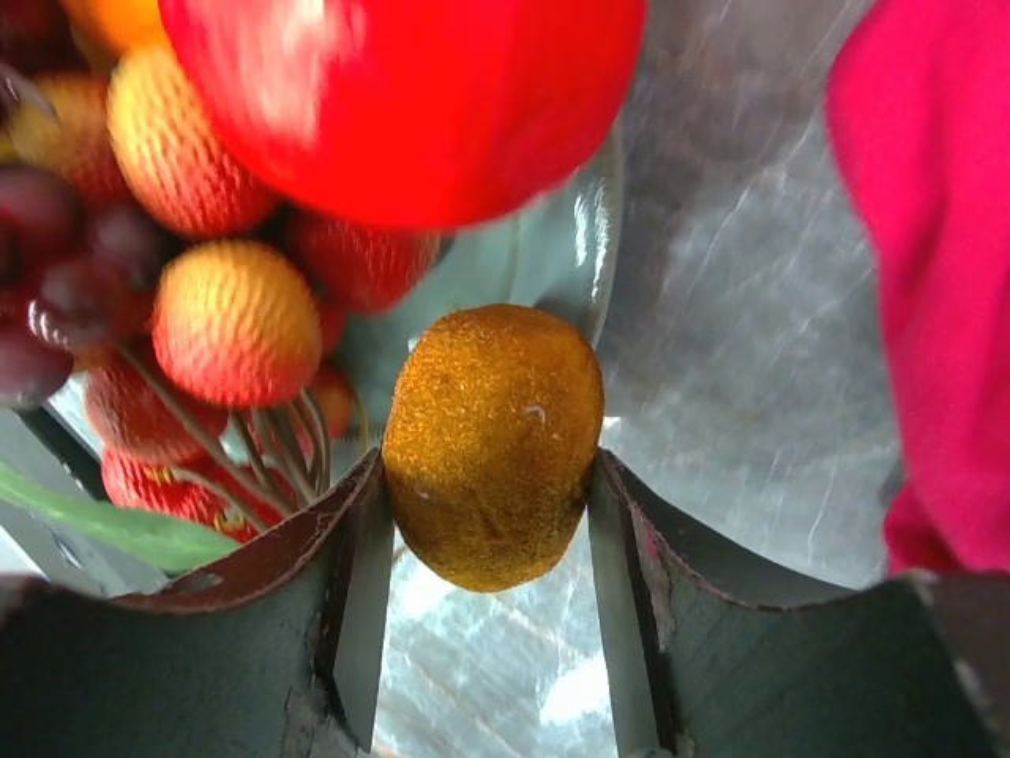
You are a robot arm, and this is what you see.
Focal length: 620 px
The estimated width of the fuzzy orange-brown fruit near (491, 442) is 4.5 cm.
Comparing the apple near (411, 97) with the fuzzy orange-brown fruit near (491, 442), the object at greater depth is the fuzzy orange-brown fruit.
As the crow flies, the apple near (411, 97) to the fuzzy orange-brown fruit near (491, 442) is 6.5 cm.
